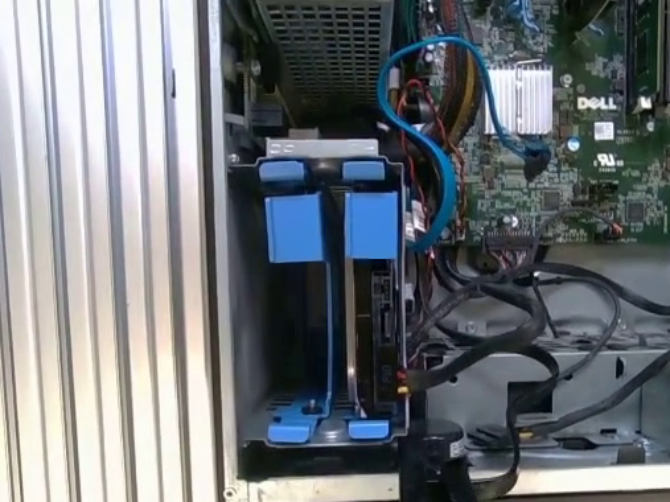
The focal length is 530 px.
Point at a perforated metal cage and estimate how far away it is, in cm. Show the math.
Pixel: (325, 52)
Edges: (280, 54), (387, 54)
Apparent size = 387 - 280 = 107 px
Actual size ~ 5.0 cm
Depth = focal length * actual size / apparent size = 530 * 5.0 / 107 = 24.8 cm
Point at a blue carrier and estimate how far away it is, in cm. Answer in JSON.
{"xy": [370, 226], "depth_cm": 21.1}
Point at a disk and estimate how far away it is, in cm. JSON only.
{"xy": [379, 316], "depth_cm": 22.1}
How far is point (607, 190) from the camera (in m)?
0.353
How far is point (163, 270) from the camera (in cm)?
35.1
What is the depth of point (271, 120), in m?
0.223
